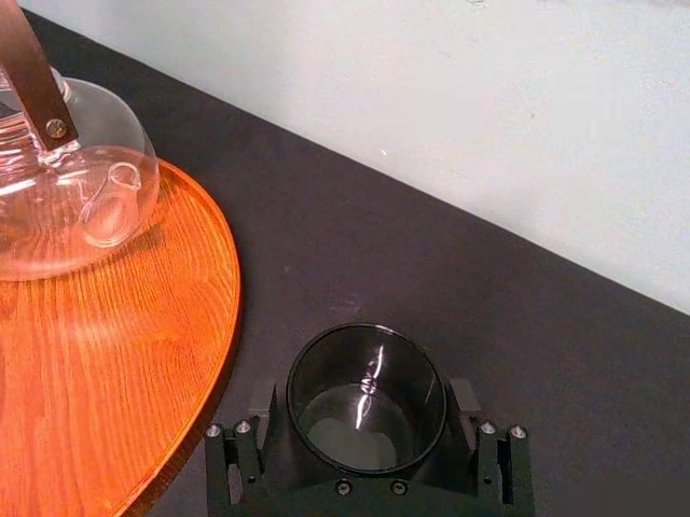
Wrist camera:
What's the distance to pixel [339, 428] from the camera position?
Roughly 214 millimetres.
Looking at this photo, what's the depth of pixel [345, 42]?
Roughly 319 millimetres.
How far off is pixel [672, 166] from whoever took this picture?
Roughly 250 millimetres.
